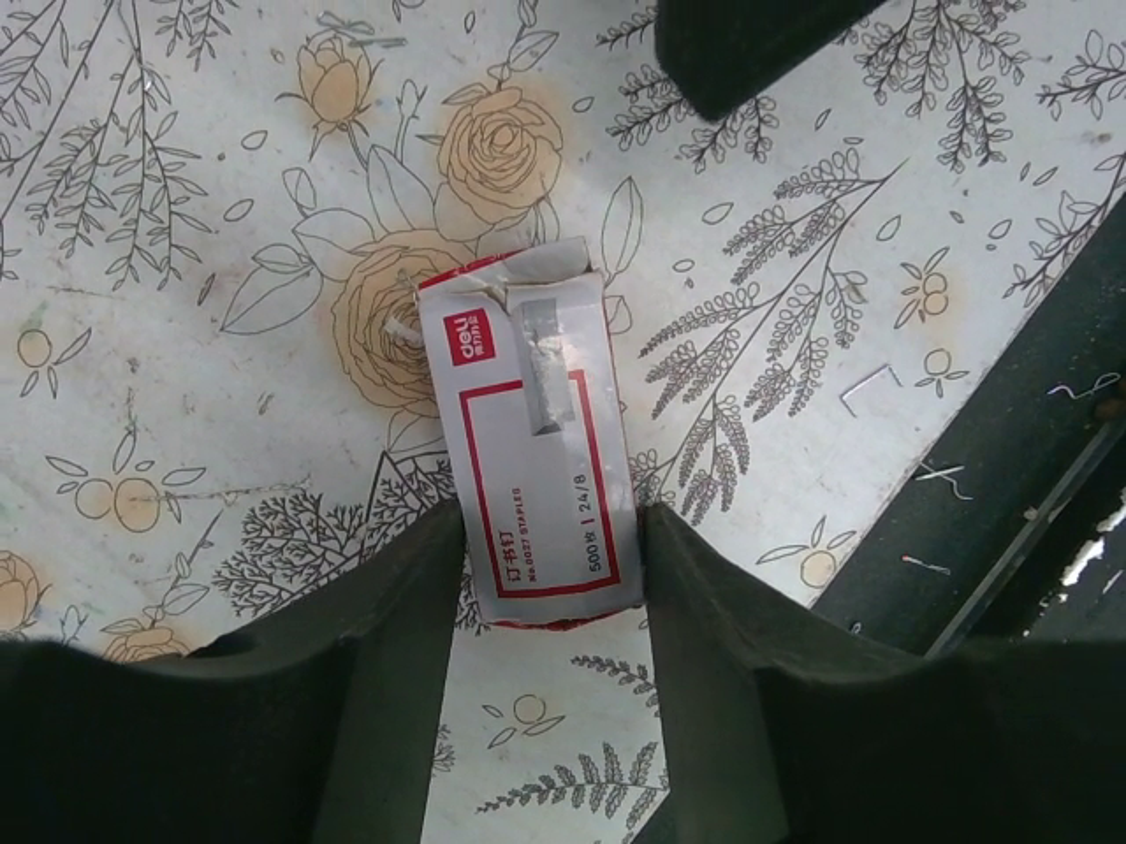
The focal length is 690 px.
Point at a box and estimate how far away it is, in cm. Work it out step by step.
Location: (514, 324)
Endpoints: (502, 255), (575, 617)
Size in pixels = sqrt((575 - 502)^2 + (617 - 255)^2) = 369 px
Real size: about 7.3 cm
Depth = focal length * real size / size in pixels = 690 * 7.3 / 369 = 13.7 cm
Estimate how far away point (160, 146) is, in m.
0.149
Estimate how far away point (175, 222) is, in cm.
15.0
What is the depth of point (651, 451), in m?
0.152
